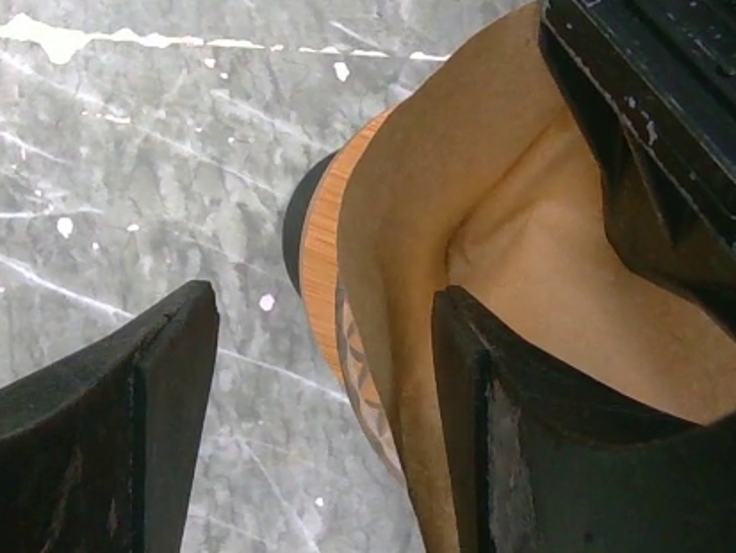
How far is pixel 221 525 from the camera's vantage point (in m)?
0.331

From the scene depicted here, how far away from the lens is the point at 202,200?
12.31 inches

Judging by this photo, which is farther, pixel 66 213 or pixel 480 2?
pixel 480 2

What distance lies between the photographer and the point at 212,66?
1.007 feet

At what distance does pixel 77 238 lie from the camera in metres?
0.304

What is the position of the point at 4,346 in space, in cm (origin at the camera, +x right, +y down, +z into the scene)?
(-15.8, 3.0, 30.3)

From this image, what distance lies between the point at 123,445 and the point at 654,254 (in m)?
0.100

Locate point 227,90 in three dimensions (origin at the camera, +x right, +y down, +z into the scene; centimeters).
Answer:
(-6.4, -8.4, 30.9)

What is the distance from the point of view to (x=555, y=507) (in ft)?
0.223

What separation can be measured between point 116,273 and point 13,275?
1.71 inches

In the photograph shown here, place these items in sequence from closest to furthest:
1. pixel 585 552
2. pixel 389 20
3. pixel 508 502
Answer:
pixel 585 552 → pixel 508 502 → pixel 389 20

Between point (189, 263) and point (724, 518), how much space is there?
0.290 m

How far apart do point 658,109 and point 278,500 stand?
0.948ft

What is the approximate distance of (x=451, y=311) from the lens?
0.423ft

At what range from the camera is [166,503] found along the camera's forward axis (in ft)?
0.381

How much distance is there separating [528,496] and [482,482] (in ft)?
0.087

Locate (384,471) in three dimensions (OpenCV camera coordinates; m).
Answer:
(0.007, 0.093, 0.345)

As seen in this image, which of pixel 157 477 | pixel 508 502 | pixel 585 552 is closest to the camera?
pixel 585 552

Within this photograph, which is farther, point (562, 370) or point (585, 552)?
point (562, 370)

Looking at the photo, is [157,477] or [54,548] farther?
[157,477]

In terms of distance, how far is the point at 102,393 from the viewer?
0.087m

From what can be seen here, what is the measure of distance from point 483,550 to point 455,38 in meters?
0.272

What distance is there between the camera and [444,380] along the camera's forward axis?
139mm
